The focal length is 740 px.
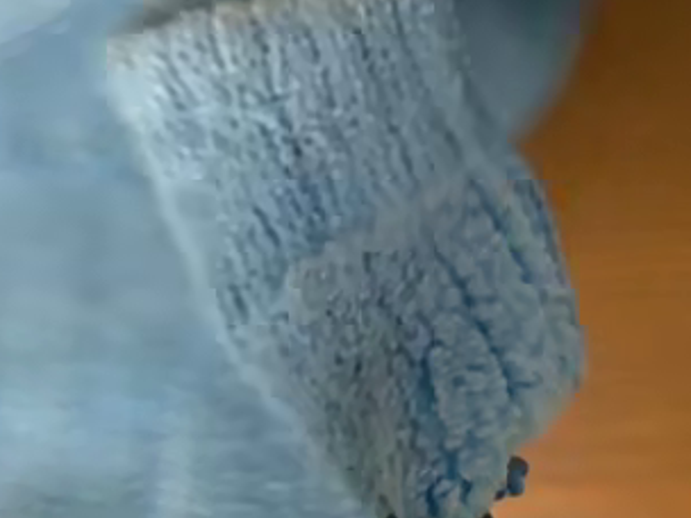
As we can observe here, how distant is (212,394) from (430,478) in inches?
5.76

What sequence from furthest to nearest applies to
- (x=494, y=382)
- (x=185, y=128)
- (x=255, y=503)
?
(x=255, y=503), (x=185, y=128), (x=494, y=382)

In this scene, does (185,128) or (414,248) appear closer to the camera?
(414,248)

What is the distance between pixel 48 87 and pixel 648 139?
0.589ft

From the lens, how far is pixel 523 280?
0.10 meters

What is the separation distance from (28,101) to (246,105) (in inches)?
4.35

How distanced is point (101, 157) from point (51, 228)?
0.086 feet

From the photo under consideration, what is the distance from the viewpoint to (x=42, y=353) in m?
0.23

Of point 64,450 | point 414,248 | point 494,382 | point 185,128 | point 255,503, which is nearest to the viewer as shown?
point 494,382

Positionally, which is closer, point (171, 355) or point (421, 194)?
point (421, 194)

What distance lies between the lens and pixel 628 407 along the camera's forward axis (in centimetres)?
22.4

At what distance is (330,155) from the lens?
0.438ft

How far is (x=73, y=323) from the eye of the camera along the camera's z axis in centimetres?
22.8

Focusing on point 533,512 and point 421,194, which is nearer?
point 421,194

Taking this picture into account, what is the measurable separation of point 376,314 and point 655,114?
0.15m

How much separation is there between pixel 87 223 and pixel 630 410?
175 mm

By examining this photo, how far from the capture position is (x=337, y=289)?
113 millimetres

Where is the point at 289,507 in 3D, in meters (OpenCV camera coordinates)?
(-0.015, 0.069, 0.205)

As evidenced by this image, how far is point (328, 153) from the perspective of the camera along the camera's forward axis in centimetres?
13.4

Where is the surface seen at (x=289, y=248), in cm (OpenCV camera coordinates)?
(-0.9, -0.2, 13.1)

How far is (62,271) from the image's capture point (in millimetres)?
228

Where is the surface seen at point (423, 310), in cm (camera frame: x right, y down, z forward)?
(1.1, 0.7, 10.1)

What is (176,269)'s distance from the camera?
22.0cm
